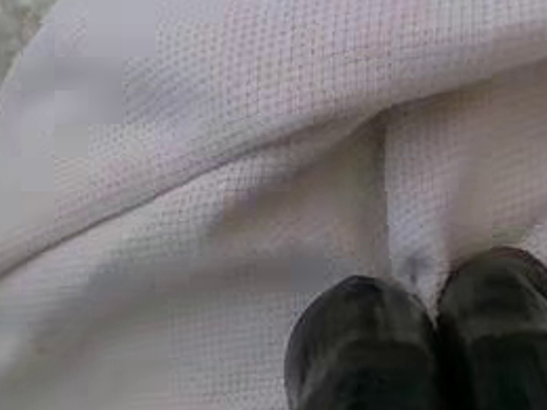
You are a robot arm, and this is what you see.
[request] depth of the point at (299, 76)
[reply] The z-distance from the camera to the point at (299, 76) is 8.7cm.
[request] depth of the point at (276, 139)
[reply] The z-distance from the camera to the point at (276, 139) is 8.9cm.
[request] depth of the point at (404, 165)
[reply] The z-distance from the camera to the point at (404, 165) is 9.4cm.
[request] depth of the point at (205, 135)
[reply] The z-distance from the camera to the point at (205, 135) is 9.2cm.
